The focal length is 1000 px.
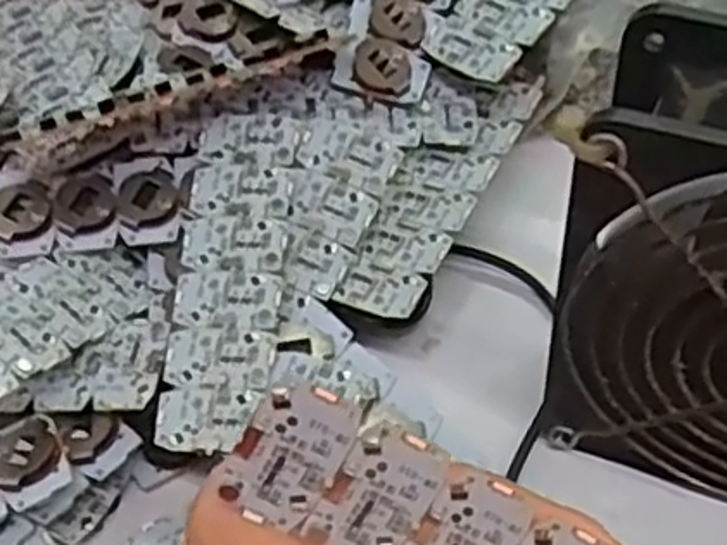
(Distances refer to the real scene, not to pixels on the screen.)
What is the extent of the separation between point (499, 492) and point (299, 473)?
3.6 centimetres

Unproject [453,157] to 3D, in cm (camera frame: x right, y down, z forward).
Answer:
(2.9, -3.5, 32.5)

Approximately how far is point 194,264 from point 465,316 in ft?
0.281

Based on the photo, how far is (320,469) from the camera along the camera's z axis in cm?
17.5

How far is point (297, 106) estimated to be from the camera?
0.327 m

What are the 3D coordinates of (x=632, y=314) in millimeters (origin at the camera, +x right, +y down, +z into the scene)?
(62, 10, 227)

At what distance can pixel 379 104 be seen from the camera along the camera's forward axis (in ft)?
1.079

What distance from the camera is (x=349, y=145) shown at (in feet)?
1.017

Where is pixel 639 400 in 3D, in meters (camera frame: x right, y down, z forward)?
(0.070, 0.033, 0.248)

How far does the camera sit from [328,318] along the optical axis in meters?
0.285

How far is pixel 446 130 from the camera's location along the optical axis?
0.327 m

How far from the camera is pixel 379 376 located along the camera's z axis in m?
0.276

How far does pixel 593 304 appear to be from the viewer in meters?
0.230

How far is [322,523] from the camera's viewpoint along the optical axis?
0.586 ft
